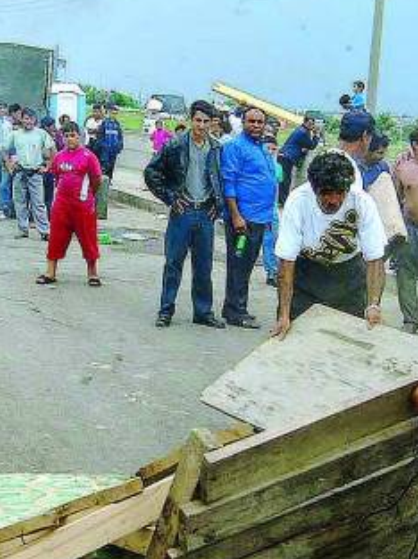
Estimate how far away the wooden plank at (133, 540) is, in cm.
320.7
